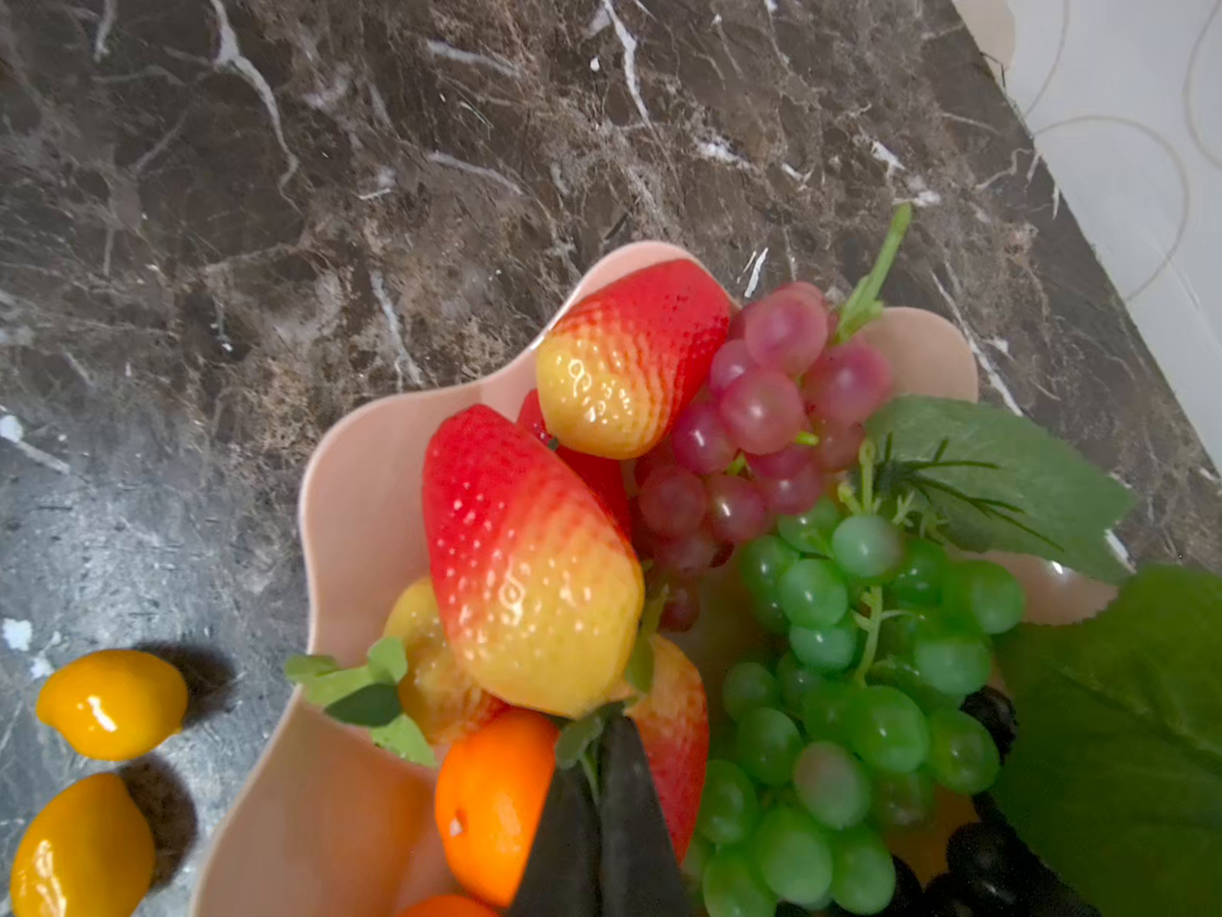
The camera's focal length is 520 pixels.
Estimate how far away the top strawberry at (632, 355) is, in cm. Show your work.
True span ≈ 3.6 cm
Endpoints: (579, 302), (683, 406)
Span in the image = √((683 - 579)² + (406 - 302)²) = 147 px
Depth = focal length · true span / span in the image = 520 · 3.6 / 147 = 12.7 cm
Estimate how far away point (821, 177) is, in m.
0.252
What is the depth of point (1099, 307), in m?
0.266
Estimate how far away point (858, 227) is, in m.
0.250
